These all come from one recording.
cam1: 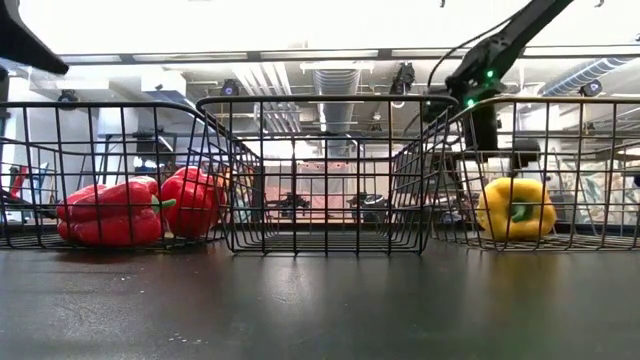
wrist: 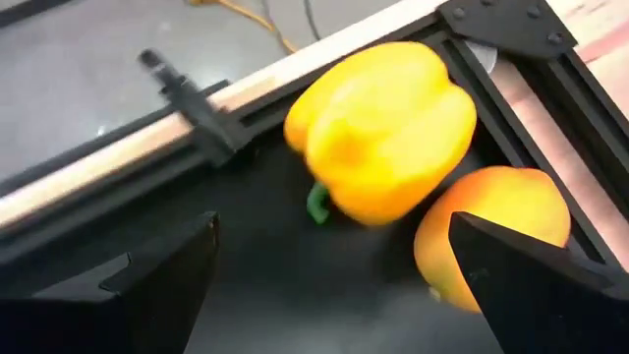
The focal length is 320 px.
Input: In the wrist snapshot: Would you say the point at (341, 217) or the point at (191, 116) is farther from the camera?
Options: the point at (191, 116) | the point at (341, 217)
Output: the point at (341, 217)
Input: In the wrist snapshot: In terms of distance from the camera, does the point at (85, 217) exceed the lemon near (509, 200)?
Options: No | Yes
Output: Yes
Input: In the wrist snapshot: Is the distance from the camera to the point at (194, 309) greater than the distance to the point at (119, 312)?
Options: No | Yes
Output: Yes
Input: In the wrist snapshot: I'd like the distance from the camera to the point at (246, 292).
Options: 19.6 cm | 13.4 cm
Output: 19.6 cm
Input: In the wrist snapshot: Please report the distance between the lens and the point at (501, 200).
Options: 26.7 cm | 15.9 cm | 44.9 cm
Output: 15.9 cm
